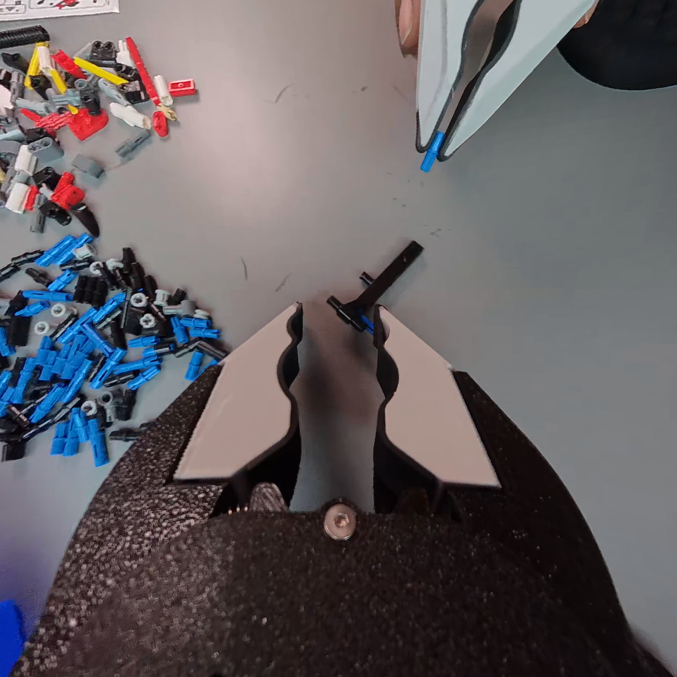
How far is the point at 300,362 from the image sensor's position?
0.511 feet

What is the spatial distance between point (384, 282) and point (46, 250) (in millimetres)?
200

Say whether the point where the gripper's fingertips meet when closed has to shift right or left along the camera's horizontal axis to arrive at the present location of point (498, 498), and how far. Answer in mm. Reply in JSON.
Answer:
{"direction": "right", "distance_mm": 33}

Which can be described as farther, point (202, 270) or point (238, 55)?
point (238, 55)

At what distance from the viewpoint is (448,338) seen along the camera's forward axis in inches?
6.19

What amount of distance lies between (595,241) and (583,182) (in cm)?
3.9

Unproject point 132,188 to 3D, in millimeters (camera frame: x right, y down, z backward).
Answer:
(-127, -93, -176)

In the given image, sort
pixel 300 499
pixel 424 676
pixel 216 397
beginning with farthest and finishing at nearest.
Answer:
pixel 300 499, pixel 216 397, pixel 424 676

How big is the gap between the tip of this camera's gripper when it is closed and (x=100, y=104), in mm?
212

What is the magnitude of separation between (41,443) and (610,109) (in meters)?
0.389

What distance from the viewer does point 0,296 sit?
163 millimetres

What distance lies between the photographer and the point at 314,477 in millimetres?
145

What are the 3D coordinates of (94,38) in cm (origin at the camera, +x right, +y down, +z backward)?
(-16.9, -20.8, -19.7)

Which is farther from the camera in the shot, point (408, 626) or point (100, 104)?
point (100, 104)

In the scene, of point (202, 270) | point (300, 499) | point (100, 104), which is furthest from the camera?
point (100, 104)

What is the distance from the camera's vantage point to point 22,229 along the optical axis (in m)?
0.170

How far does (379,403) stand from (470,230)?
115 mm

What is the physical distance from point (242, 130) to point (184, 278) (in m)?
0.105

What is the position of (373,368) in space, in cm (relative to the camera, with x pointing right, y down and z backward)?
(1.9, 1.6, -15.5)

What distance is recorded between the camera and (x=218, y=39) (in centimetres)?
19.6

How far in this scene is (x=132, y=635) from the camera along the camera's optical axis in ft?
0.129

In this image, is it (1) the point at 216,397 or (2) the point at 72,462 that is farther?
(2) the point at 72,462

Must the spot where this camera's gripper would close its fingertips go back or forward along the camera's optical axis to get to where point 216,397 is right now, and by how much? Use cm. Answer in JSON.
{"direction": "back", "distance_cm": 7.0}

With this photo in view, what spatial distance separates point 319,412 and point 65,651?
0.115 meters

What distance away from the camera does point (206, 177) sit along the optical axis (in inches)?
6.97

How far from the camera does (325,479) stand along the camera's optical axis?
14.4cm

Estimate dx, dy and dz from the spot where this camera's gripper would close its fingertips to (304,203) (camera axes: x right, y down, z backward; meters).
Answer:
(-0.021, -0.068, -0.021)
